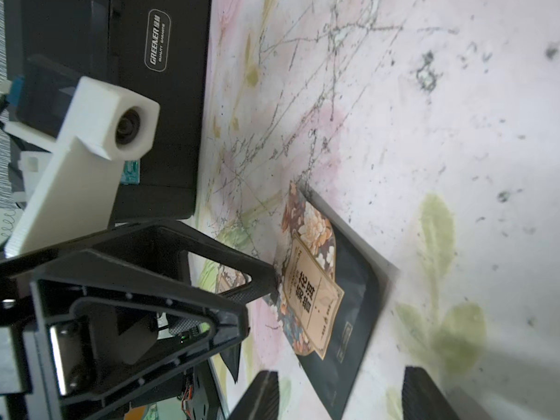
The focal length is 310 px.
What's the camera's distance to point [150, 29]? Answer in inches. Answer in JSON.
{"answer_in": 14.8}
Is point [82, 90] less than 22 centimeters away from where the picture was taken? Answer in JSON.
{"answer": true}
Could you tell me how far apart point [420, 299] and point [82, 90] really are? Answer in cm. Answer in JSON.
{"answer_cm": 16.6}
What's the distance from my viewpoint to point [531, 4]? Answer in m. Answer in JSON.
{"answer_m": 0.069}
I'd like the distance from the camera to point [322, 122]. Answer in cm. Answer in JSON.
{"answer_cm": 16.1}
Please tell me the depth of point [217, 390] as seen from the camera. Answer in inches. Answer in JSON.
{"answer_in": 13.0}
